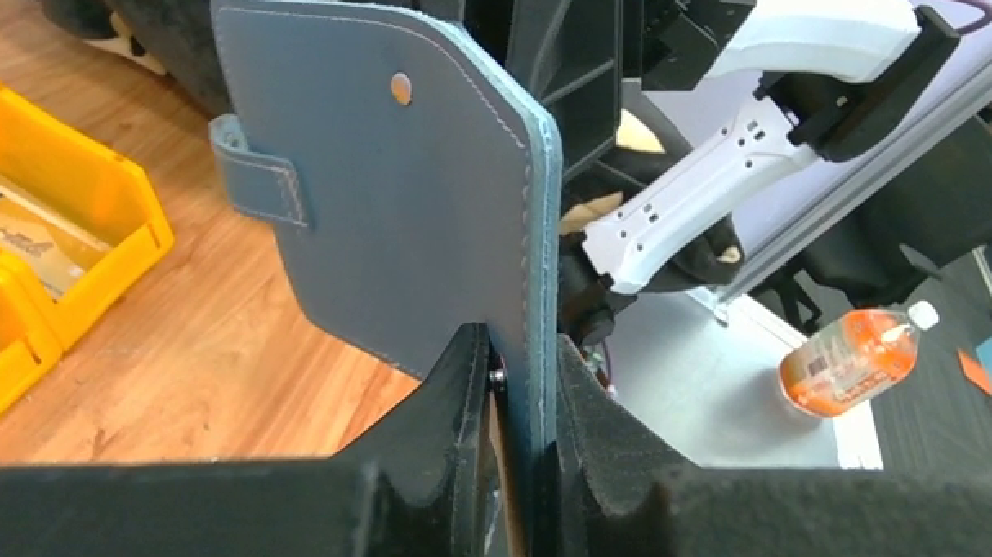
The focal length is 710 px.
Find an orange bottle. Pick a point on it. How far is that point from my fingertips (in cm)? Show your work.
Where the fingertips would meet: pixel (524, 338), depth ≈ 14.9 cm
Orange bottle: pixel (849, 365), depth ≈ 86.2 cm
Forward = object depth - fingertip depth = 86.2 - 14.9 = 71.3 cm
Right of the fingertips ≈ 39.5 cm
Down from the fingertips ≈ 12.2 cm
Straight-line distance = √(forward² + right² + down²) = √(71.3² + 39.5² + 12.2²) = 82.4 cm
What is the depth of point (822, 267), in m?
2.325
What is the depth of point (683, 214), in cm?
56.4
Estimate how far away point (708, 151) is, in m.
0.557
